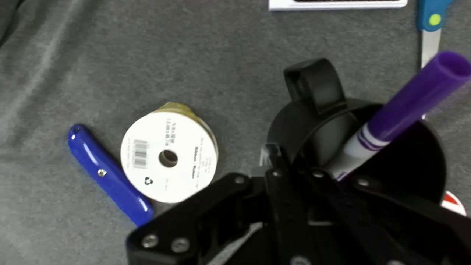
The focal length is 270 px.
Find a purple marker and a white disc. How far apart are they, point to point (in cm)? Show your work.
Purple marker: pixel (445, 74), depth ~ 8.9 cm
White disc: pixel (166, 179), depth ~ 29.2 cm
Gap in the image plane ~ 16.0 cm
Depth gap = 29.2 - 8.9 = 20.3 cm
Distance = sqrt(gap in the image plane**2 + depth gap**2) = sqrt(16.0**2 + 20.3**2) = 25.8 cm
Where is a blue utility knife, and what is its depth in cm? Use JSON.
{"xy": [105, 171], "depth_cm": 29.9}
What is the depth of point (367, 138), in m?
0.133
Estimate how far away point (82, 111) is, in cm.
29.8
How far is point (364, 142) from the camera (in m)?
0.136
